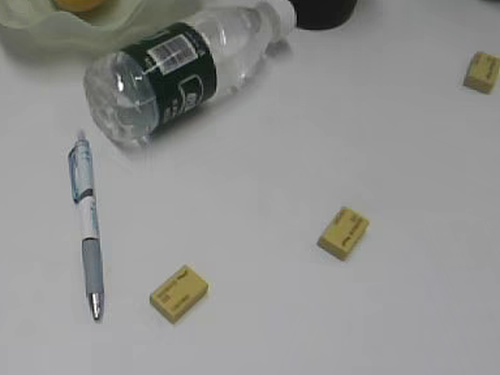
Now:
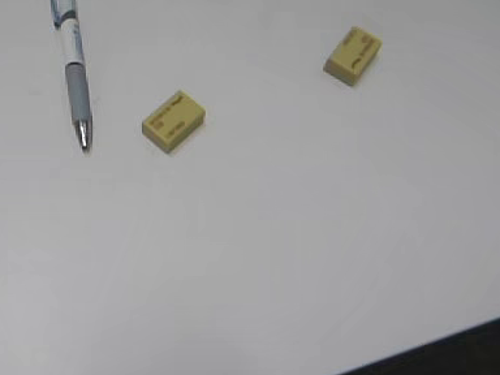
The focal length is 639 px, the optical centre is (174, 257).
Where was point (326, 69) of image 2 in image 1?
[318, 244]
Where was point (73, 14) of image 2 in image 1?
[91, 193]
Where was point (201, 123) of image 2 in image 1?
[204, 295]
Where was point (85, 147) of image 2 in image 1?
[97, 318]
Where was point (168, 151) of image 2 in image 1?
[173, 322]
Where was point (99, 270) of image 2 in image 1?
out of view
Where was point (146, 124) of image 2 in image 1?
[154, 297]
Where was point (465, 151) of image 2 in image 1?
[449, 325]
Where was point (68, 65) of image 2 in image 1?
[84, 240]
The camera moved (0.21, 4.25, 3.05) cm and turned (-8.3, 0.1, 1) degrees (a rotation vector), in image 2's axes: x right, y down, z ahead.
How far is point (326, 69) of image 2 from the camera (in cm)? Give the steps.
Match in image 1: (318, 244)
Lens distortion: small
Corrected for the turn = (318, 244) rotated by (8.3, -0.1, -1) degrees = (318, 148)
Parallax in y = 148 − 69 = 79 px
Pixels from centre = 148 − 257 = -109 px
Depth = (focal length × move down − pixels from centre × move ahead) ÷ parallax = (639 × 4.25 − (-109) × 3.05) ÷ 79 = (2715.75 − (-332.45)) ÷ 79 = 3048.2 ÷ 79 = 38.6 cm
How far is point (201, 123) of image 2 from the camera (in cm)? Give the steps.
Match in image 1: (204, 295)
Lens distortion: small
Corrected for the turn = (204, 295) rotated by (8.3, -0.1, -1) degrees = (203, 202)
Parallax in y = 202 − 123 = 79 px
Pixels from centre = 202 − 257 = -55 px
Depth = (focal length × move down − pixels from centre × move ahead) ÷ parallax = (639 × 4.25 − (-55) × 3.05) ÷ 79 = (2715.75 − (-167.75)) ÷ 79 = 2883.5 ÷ 79 = 36.5 cm
